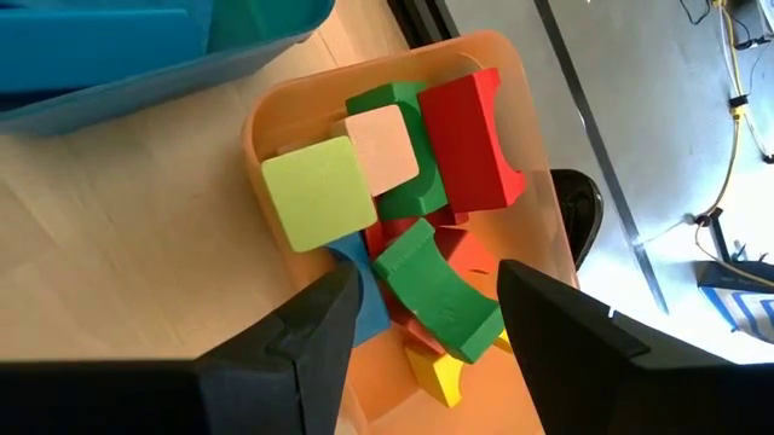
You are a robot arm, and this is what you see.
After img = np.flipud(img), which side of the blue block at column 347, row 248 is the red block at column 485, row 185 on, left or right?
right

If the wrist camera were aimed at the red block at column 485, row 185, which way should it pan to aim at the blue block at column 347, row 248, right or left?
left

